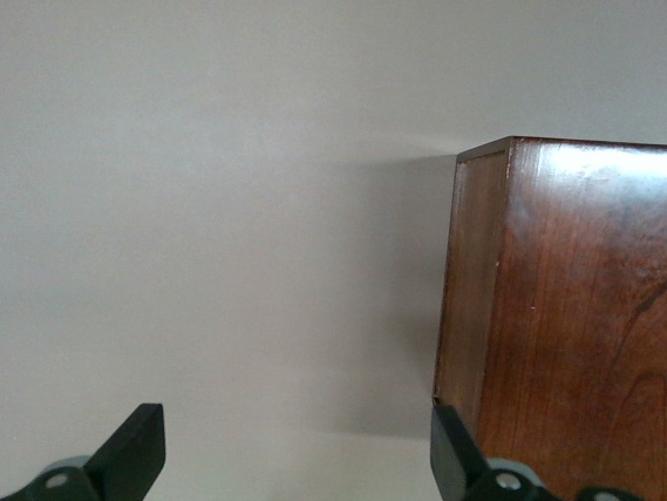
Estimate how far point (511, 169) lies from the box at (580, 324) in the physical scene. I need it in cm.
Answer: About 15.5cm, straight-line.
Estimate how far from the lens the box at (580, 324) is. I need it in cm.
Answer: The box at (580, 324) sits about 41.5cm away.
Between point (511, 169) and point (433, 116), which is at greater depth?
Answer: Point (433, 116), it's more distant.
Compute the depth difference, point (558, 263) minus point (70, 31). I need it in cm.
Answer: Looks like -19.6cm.
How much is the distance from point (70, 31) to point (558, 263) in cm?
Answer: I get 66.5cm.
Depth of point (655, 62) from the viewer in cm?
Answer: Maybe 58.5cm.
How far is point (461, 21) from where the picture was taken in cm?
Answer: Roughly 58.7cm from the viewpoint.
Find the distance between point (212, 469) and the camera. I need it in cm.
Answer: Depth: 67.8cm.
